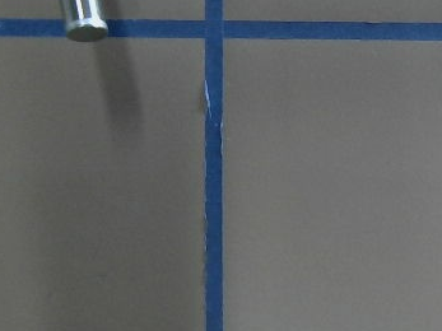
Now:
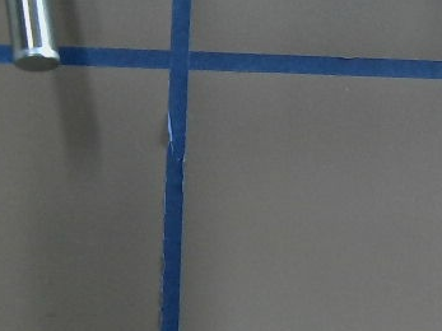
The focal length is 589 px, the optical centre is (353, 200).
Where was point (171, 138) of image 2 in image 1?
[208, 104]
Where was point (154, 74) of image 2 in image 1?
[190, 43]
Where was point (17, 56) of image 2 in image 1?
[69, 27]
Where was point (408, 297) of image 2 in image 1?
[437, 249]
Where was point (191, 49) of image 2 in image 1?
[225, 18]
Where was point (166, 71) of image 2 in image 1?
[201, 41]
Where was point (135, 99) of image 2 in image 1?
[173, 68]
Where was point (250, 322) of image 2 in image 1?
[289, 276]
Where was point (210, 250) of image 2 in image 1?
[250, 209]
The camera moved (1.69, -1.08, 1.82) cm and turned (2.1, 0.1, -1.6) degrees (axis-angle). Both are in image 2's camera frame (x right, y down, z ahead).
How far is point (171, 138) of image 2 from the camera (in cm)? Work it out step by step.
Same point in image 1: (208, 104)
Lens distortion: small
With the camera's turn undone = (208, 104) rotated by (-2.1, -0.1, 1.6) degrees = (210, 122)
Shift in x = 210 - 171 = 39 px
Pixels from centre = 210 - 353 = -143 px
Depth = (focal length × move right - pixels from centre × move ahead) / shift = (589 × 1.69 - (-143) × 1.82) / 39 = (995.41 - (-260.26)) / 39 = 1255.67 / 39 = 32.2 cm
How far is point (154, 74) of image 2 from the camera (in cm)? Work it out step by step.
Same point in image 1: (190, 43)
Lens distortion: small
With the camera's turn undone = (190, 43) rotated by (-2.1, -0.1, 1.6) degrees = (195, 61)
Shift in x = 195 - 154 = 41 px
Pixels from centre = 195 - 353 = -158 px
Depth = (focal length × move right - pixels from centre × move ahead) / shift = (589 × 1.69 - (-158) × 1.82) / 41 = (995.41 - (-287.56)) / 41 = 1282.97 / 41 = 31.3 cm
